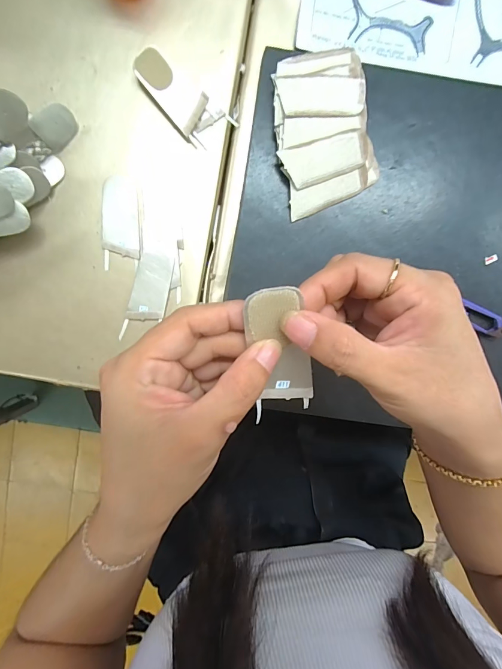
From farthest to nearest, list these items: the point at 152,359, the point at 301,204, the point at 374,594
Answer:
the point at 301,204
the point at 374,594
the point at 152,359

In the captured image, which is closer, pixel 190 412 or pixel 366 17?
pixel 190 412

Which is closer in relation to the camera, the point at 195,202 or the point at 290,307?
the point at 290,307

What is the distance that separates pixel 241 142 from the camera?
31.7 centimetres

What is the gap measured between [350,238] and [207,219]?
0.426ft

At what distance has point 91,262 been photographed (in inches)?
12.35

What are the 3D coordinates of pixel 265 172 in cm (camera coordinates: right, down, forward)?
(1.2, -13.9, 29.5)

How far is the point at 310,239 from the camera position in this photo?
30.1 cm

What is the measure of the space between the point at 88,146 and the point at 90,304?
0.138 metres

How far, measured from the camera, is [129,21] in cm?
29.6

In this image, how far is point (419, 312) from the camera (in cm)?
15.6

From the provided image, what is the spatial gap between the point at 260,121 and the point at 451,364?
0.818 feet

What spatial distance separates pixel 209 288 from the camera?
32.7cm

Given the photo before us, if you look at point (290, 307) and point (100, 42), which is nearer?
point (290, 307)

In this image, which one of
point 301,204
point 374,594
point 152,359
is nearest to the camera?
point 152,359

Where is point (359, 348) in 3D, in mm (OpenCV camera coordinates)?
(48, 6, 152)

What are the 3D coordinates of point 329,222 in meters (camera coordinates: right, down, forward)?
(0.068, -0.097, 0.299)

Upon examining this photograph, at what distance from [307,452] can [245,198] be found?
0.881ft

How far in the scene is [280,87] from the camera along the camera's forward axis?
271 mm

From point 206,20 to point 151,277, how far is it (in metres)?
0.226

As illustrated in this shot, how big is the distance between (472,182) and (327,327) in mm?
252

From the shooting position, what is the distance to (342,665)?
17.7 centimetres

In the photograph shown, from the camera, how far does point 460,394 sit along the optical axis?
156mm
